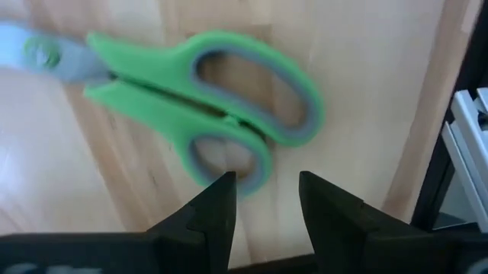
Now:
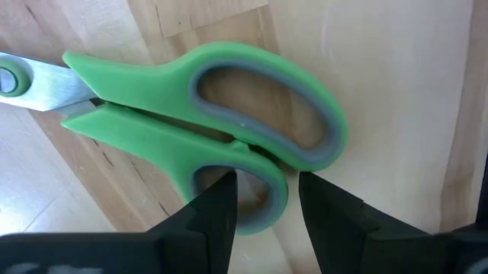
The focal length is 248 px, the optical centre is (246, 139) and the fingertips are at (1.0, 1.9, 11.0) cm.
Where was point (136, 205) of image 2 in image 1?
[125, 164]
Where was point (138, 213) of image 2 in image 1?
[126, 171]
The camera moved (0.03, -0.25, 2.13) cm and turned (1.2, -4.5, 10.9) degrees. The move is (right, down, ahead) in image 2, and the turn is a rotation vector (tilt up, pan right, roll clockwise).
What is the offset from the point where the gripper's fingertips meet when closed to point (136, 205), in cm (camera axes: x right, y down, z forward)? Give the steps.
Match in image 1: (125, 164)
Lens distortion: small
Without the rotation = (125, 164) rotated by (-1.2, 4.5, -10.9) degrees = (155, 188)
Disparity in x = 155 - 136 = 19 px
Pixels from centre = 155 - 246 = -91 px
Depth = (focal length * move right - pixels from centre * move ahead) / disparity = (248 * 0.03 - (-91) * 2.13) / 19 = (7.44 - (-193.83)) / 19 = 201.27 / 19 = 10.6 cm
Right of the camera = (x - centre x) * depth / focal length = (136 - 246) * 10.6 / 248 = -4.7 cm
Down from the camera = (y - centre y) * depth / focal length = (205 - 139) * 10.6 / 248 = 2.8 cm
Offset = (right, down, depth) - fingertips = (-4.7, 2.8, 10.6) - (1.0, 1.9, 11.0) = (-5.7, 0.9, -0.4) cm
Between the fingers? no
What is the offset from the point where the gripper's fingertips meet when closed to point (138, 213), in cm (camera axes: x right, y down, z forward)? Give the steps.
Match in image 1: (126, 171)
Lens distortion: small
Without the rotation = (126, 171) rotated by (-1.2, 4.5, -10.9) degrees = (157, 195)
Disparity in x = 157 - 138 = 19 px
Pixels from centre = 157 - 246 = -89 px
Depth = (focal length * move right - pixels from centre * move ahead) / disparity = (248 * 0.03 - (-89) * 2.13) / 19 = (7.44 - (-189.57)) / 19 = 197.01 / 19 = 10.4 cm
Right of the camera = (x - centre x) * depth / focal length = (138 - 246) * 10.4 / 248 = -4.5 cm
Down from the camera = (y - centre y) * depth / focal length = (213 - 139) * 10.4 / 248 = 3.1 cm
Offset = (right, down, depth) - fingertips = (-4.5, 3.1, 10.4) - (1.0, 1.9, 11.0) = (-5.5, 1.2, -0.6) cm
Between the fingers? no
